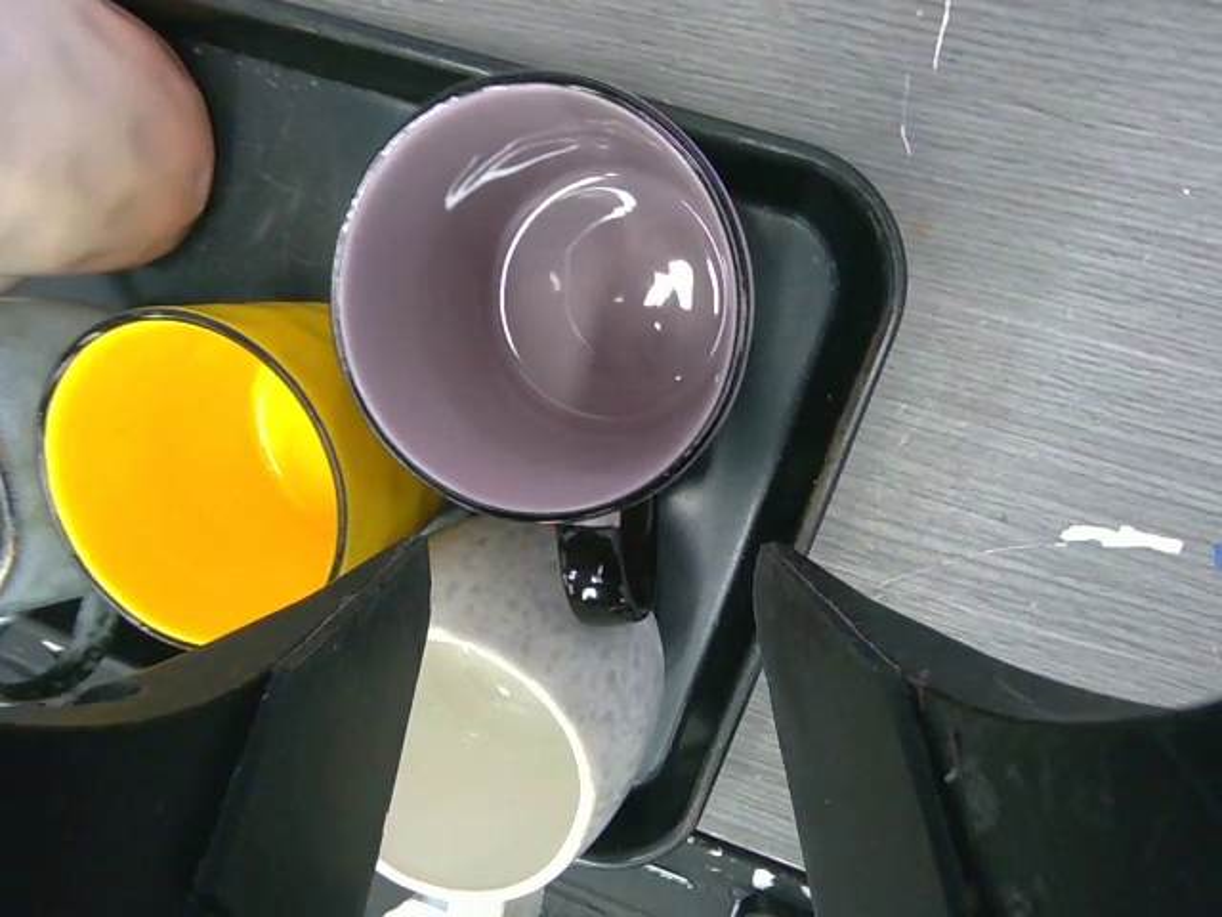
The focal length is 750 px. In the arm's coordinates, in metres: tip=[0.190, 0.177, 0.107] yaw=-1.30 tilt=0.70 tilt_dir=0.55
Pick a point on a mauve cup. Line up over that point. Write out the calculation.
Mauve cup: at (541, 287)
Going straight down, the gripper lands at: (612, 527)
Error right in the image ≈ -0.035 m
Error up in the image ≈ 0.054 m
Image right, in the arm's axes = (cos(yaw), sin(yaw)) = (cos(-1.30), sin(-1.30)) = (0.267, -0.964)
Image up, in the arm's axes = (-sin(yaw), cos(yaw)) = (0.964, 0.267)
Move = error right × image right + error up × image up = -0.035 × (0.267, -0.964) + 0.054 × (0.964, 0.267) = (0.043, 0.048) m
Target = tip + move = (0.190, 0.177) + (0.043, 0.048) = (0.233, 0.225) m
Length of the move = √(0.043² + 0.048²) = 0.064 m
Lined up to begin with (within 0.02 m)? 0.064 ≥ 0.02, so no
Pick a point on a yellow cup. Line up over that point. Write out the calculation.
Yellow cup: at (222, 478)
Going straight down, the gripper lands at: (612, 527)
Error right in the image ≈ -0.121 m
Error up in the image ≈ 0.000 m
Image right, in the arm's axes = (cos(yaw), sin(yaw)) = (cos(-1.30), sin(-1.30)) = (0.267, -0.964)
Image up, in the arm's axes = (-sin(yaw), cos(yaw)) = (0.964, 0.267)
Move = error right × image right + error up × image up = -0.121 × (0.267, -0.964) + 0.000 × (0.964, 0.267) = (-0.032, 0.117) m
Target = tip + move = (0.190, 0.177) + (-0.032, 0.117) = (0.158, 0.294) m
Length of the move = √((-0.032)² + 0.117²) = 0.121 m
Lined up to begin with (within 0.02 m)? 0.121 ≥ 0.02, so no
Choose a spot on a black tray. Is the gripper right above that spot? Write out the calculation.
Black tray: at (308, 90)
Going straight down, the gripper lands at: (612, 527)
Error right in the image ≈ -0.114 m
Error up in the image ≈ 0.117 m
Image right, in the arm's axes = (cos(yaw), sin(yaw)) = (cos(-1.30), sin(-1.30)) = (0.267, -0.964)
Image up, in the arm's axes = (-sin(yaw), cos(yaw)) = (0.964, 0.267)
Move = error right × image right + error up × image up = -0.114 × (0.267, -0.964) + 0.117 × (0.964, 0.267) = (0.082, 0.141) m
Target = tip + move = (0.190, 0.177) + (0.082, 0.141) = (0.272, 0.318) m
Length of the move = √(0.082² + 0.141²) = 0.163 m
Lined up (within 0.02 m)? 0.163 ≥ 0.02, so no
